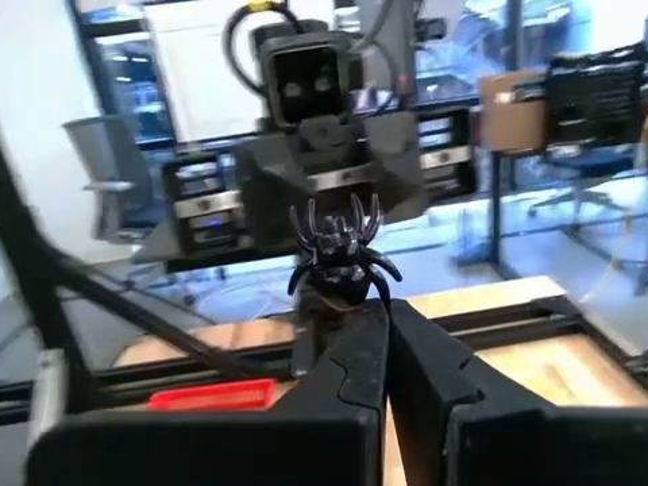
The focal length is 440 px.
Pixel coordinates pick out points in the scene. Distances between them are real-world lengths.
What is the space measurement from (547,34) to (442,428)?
13.085 ft

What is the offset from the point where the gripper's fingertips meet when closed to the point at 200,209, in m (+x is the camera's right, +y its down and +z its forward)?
(-0.085, -0.037, 0.138)

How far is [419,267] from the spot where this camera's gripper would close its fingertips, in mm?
2677

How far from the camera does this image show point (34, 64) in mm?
2951

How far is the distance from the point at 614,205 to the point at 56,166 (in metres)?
3.969

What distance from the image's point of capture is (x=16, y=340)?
260.7 centimetres

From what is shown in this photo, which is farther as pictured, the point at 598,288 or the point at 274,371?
the point at 598,288

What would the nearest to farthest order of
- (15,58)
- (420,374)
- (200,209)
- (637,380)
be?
(420,374), (200,209), (637,380), (15,58)

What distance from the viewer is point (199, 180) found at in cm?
25.0

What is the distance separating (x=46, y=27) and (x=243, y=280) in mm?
2124

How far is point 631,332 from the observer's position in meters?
1.890

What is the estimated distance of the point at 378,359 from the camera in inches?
2.83

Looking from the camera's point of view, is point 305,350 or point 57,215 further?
point 57,215

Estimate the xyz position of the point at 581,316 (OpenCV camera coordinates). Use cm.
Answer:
(38.6, 11.0, 63.1)

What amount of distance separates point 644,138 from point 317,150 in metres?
2.414

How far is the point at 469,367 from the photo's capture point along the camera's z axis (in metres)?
0.068

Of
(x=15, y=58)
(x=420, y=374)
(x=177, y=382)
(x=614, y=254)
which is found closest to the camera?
(x=420, y=374)

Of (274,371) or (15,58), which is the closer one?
(274,371)

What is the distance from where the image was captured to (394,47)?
969 millimetres

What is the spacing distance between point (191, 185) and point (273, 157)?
5.7 centimetres

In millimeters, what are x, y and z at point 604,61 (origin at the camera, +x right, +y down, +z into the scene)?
(1266, -821, 1888)

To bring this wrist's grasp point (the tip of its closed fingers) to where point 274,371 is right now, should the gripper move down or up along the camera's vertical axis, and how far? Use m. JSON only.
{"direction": "down", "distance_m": 0.165}

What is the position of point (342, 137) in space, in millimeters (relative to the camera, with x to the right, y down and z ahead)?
(11, -62, 254)

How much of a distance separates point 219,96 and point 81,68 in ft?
3.459

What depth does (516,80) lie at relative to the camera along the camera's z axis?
2052 mm

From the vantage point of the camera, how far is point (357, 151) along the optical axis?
0.837ft

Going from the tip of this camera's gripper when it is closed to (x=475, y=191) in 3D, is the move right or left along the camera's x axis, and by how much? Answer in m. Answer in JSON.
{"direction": "right", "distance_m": 0.077}
